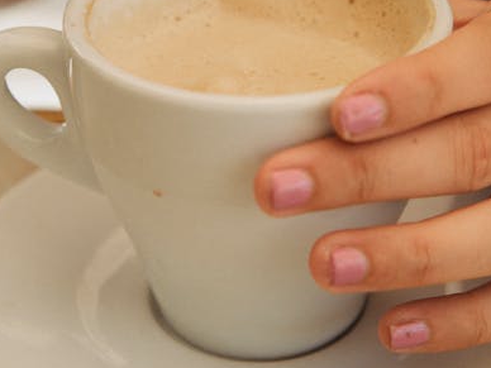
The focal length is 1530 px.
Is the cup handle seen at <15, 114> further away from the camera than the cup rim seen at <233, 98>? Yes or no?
Yes
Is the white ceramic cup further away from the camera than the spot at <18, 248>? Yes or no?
No
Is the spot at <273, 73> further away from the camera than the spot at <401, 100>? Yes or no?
Yes
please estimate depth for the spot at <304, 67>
Approximately 37.5 cm
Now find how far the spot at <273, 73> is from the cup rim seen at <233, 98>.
Approximately 5.7 cm
